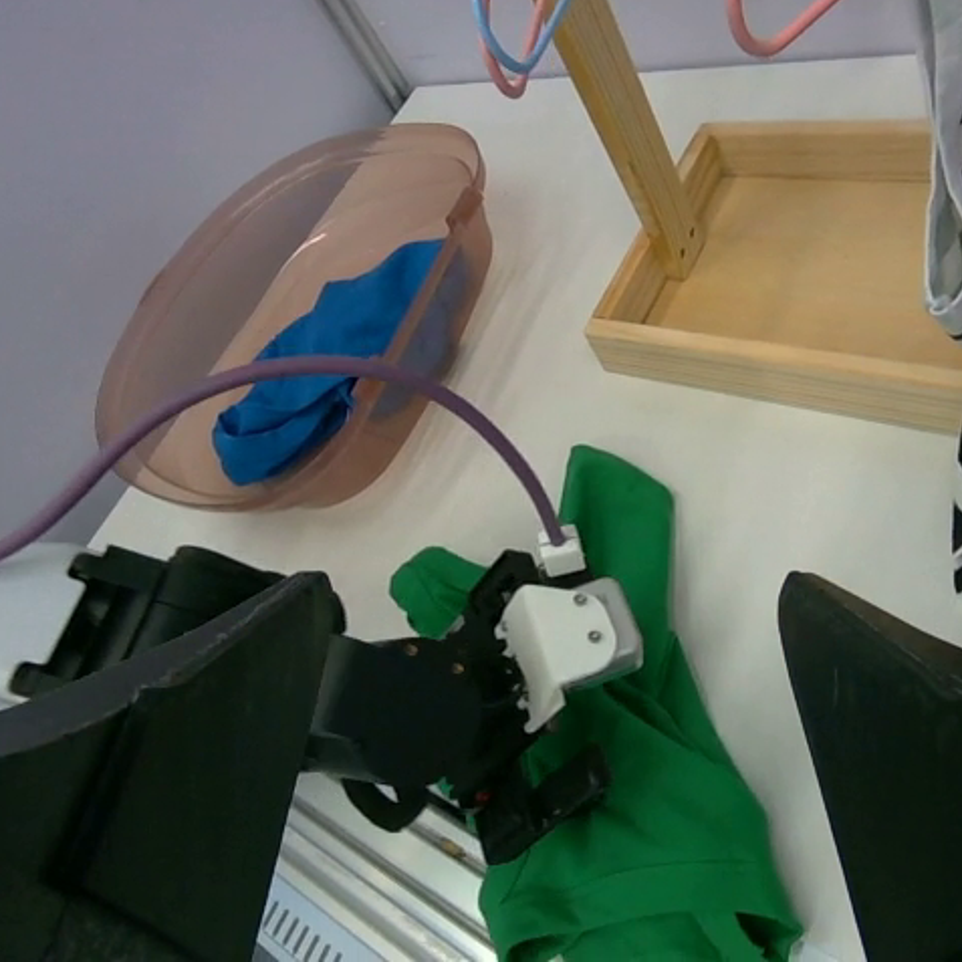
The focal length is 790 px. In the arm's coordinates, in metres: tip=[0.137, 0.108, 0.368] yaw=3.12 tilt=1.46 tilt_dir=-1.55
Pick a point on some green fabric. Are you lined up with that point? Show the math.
Green fabric: at (664, 872)
Where the gripper would land if lowered vertically: (824, 854)
Gap right in the image: about -0.078 m
Gap up in the image: about -0.009 m
Image right, in the arm's axes = (cos(yaw), sin(yaw)) = (cos(3.12), sin(3.12)) = (-1.000, 0.022)
Image up, in the arm's axes = (-sin(yaw), cos(yaw)) = (-0.022, -1.000)
Move = gap right * image right + gap up * image up = -0.078 * (-1.000, 0.022) + (-0.009) * (-0.022, -1.000) = (0.078, 0.007) m
Goal = tip + move = (0.137, 0.108) + (0.078, 0.007) = (0.215, 0.115) m
Distance to move = sqrt(0.078^2 + 0.007^2) = 0.078 m
Lined up (within 0.02 m)? 0.078 >= 0.02, so no
